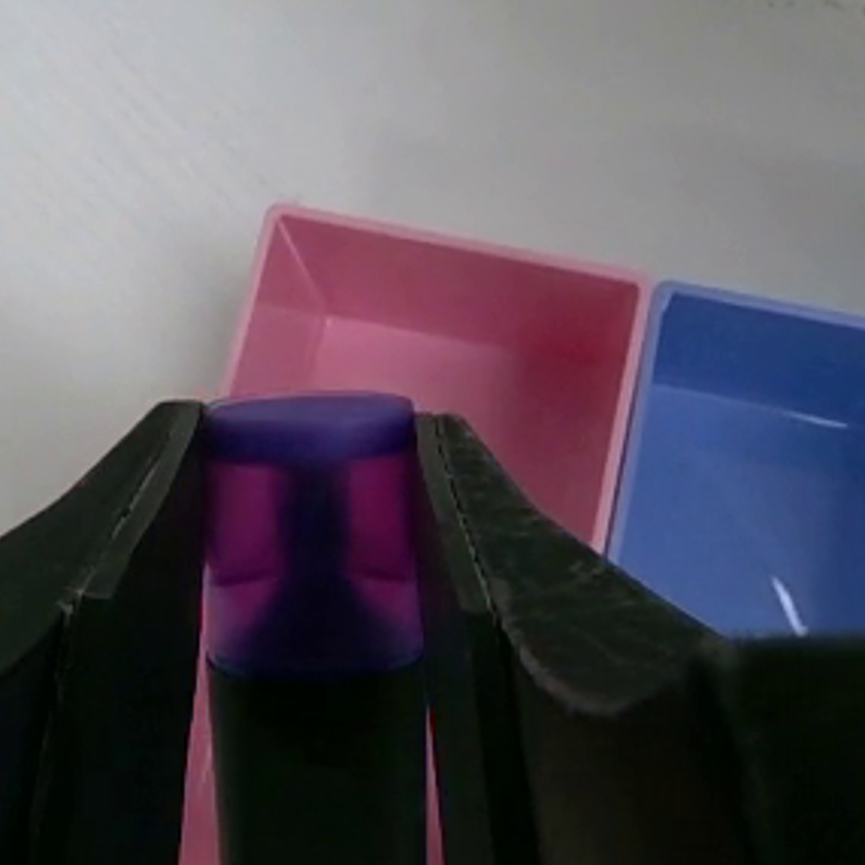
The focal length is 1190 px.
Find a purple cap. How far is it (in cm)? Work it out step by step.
Location: (313, 470)
Endpoints: (314, 394), (314, 678)
Size in pixels = 678 − 394 = 284 px
Real size ≈ 3.2 cm
Distance from the camera = focal length × real size ÷ size in pixels = 1190 × 3.2 ÷ 284 = 13.4 cm
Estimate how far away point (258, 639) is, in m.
0.133
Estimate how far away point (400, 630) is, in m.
0.134
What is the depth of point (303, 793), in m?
0.136
